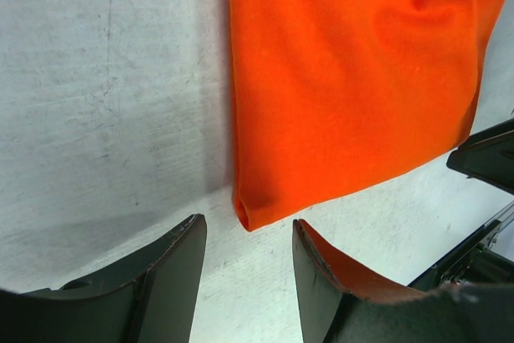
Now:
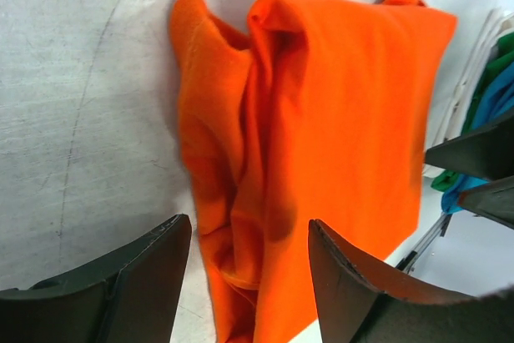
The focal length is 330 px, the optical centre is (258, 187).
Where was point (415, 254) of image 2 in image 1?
[498, 223]
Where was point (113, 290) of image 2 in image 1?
on the gripper
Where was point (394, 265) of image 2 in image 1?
[472, 229]
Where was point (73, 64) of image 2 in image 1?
out of view
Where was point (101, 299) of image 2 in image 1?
on the gripper
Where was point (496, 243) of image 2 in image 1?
out of view
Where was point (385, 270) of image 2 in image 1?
on the gripper
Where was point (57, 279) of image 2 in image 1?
on the gripper
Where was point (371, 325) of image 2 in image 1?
on the gripper
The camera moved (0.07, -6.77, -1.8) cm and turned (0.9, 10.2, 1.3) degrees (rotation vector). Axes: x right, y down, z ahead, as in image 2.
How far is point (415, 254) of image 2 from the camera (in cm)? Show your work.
Match in image 1: (498, 223)
Lens distortion: small
Corrected for the turn = (498, 223) rotated by (-0.9, -10.2, -1.3) degrees = (419, 220)
Parallax in y = 220 - 254 = -34 px
Pixels from centre = 220 - 187 = 33 px
Depth = (focal length * move down - pixels from centre * move ahead) / parallax = (330 * (-6.77) - 33 * (-1.8)) / (-34) = (-2234.1 - (-59.4)) / (-34) = -2174.7 / (-34) = 64.0 cm
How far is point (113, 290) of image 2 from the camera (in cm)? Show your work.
Match in image 1: it moves with the camera, so can't triangulate
Depth by eye: about 7.6 cm
